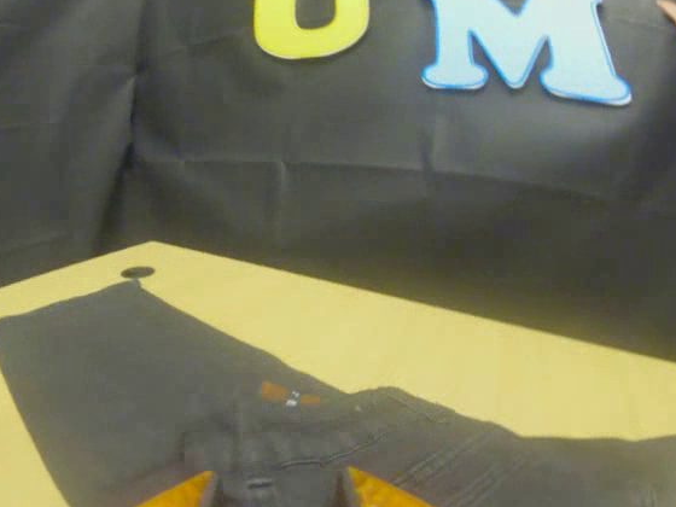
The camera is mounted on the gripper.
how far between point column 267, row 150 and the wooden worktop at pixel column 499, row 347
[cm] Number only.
61.2
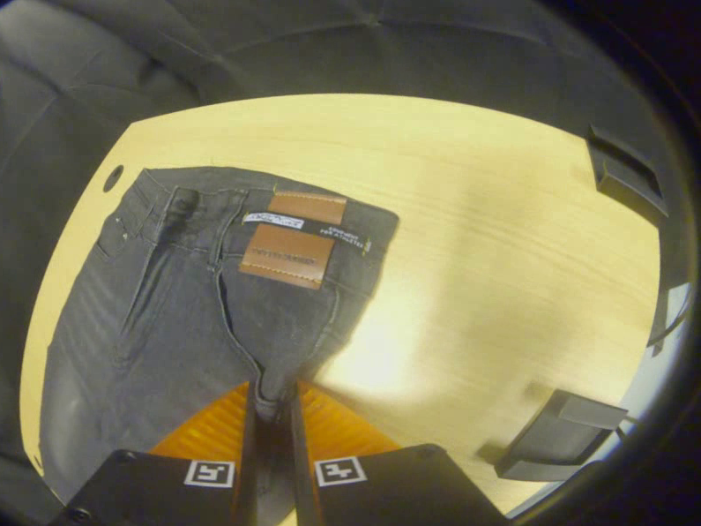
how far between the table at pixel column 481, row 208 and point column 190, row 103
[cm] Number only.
77.7
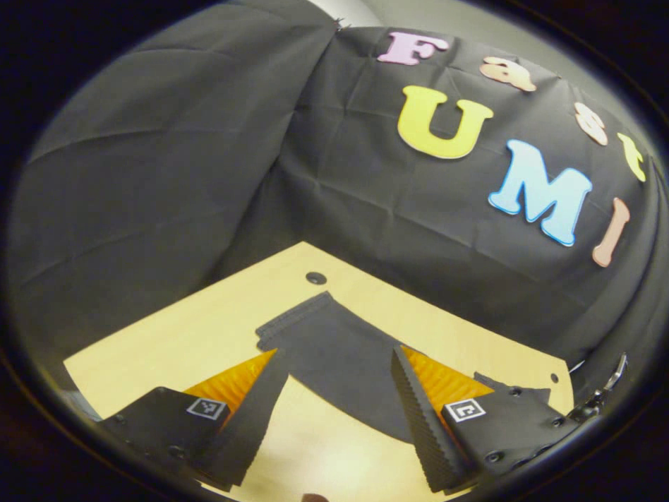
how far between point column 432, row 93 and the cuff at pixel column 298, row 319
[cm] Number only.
99.9
